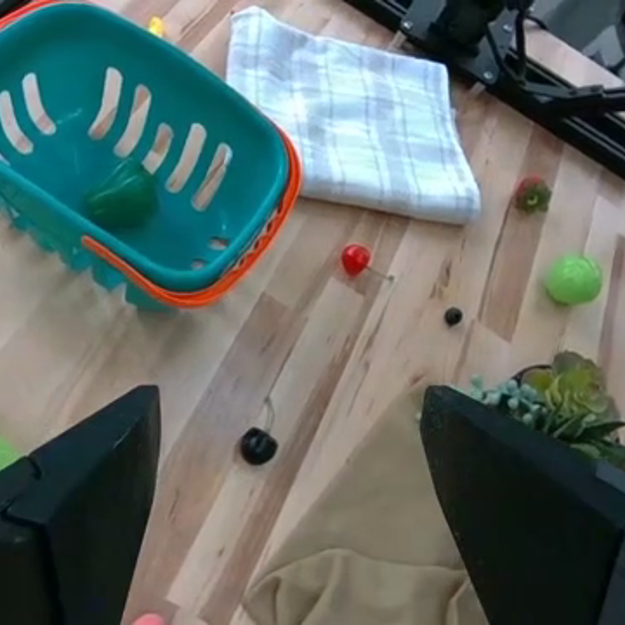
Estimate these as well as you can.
Relative to the gripper's fingertips, which is farther away, the red cherry or the tan cloth seen at column 365, row 566?

The red cherry

which way does the teal tupperware basket seen at column 23, row 106 move in the image to get to the red cherry, up or down?

Down

For the tan cloth seen at column 365, row 566 to end up at the teal tupperware basket seen at column 23, row 106, does it shift right or left?

Left

